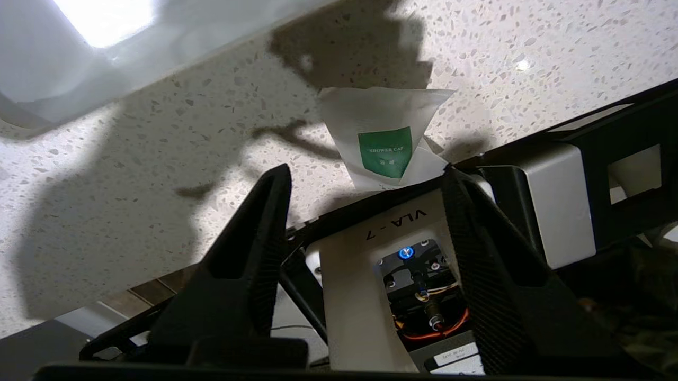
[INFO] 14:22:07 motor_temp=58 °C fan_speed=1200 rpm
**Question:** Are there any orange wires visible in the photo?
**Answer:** Yes, orange wires can be seen inside the opening of the device.

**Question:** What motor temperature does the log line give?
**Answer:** The log line gives a motor temperature of 58 °C.

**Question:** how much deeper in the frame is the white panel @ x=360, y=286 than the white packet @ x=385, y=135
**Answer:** 10.9 cm

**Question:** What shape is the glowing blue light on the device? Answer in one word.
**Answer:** Round

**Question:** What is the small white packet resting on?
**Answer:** The speckled surface

